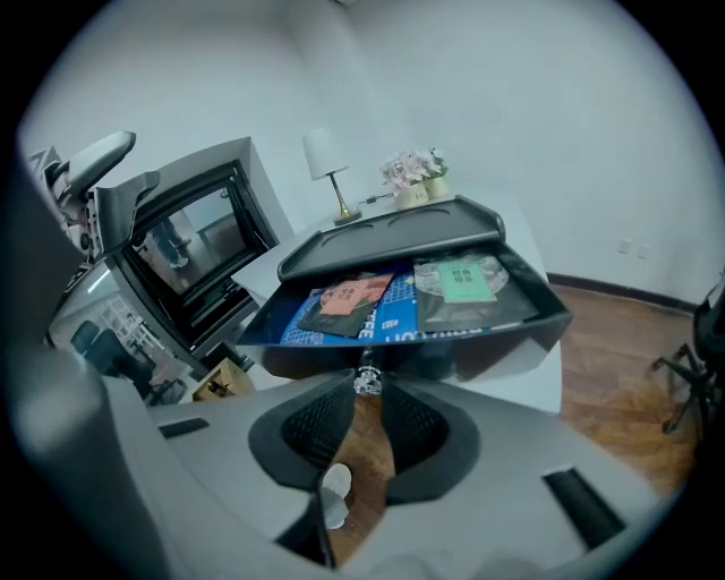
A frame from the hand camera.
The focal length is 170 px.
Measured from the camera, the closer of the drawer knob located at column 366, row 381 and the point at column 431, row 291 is the drawer knob located at column 366, row 381.
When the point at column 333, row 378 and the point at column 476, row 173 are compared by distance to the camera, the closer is the point at column 333, row 378.
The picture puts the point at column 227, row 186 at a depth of 0.79 m.
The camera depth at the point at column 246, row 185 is 0.86 m.
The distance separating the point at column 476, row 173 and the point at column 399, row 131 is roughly 0.57 m.
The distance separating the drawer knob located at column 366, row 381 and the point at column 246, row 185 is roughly 1.28 m.
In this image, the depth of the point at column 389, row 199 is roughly 0.84 m.
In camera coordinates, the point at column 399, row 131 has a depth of 0.89 m.
